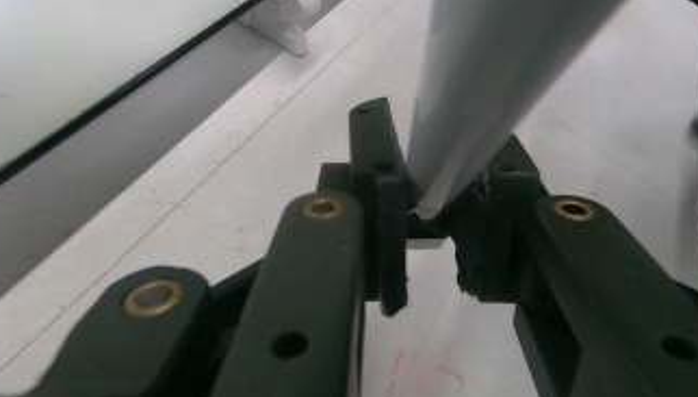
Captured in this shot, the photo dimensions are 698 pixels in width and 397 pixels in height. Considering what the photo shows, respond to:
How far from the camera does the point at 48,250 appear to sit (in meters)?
0.14

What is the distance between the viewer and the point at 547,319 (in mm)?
79

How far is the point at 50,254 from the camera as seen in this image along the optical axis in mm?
141

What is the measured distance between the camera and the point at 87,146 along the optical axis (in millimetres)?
161

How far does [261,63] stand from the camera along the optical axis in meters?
0.20

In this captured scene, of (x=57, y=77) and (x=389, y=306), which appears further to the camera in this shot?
(x=57, y=77)

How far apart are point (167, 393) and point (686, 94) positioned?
36.9cm

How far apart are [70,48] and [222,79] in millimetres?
66

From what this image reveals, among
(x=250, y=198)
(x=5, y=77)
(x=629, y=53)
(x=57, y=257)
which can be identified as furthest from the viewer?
(x=629, y=53)

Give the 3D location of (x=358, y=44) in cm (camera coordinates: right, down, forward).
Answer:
(0.5, -7.5, 22.6)

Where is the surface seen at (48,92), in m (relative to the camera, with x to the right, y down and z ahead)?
(-0.076, -0.027, 0.126)

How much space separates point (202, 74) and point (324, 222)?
0.14m

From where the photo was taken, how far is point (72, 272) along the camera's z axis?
0.14 metres

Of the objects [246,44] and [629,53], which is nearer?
[246,44]

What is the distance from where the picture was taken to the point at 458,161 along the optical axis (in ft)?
0.24

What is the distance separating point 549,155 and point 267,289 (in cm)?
19.9

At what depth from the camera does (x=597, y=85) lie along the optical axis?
10.83 inches
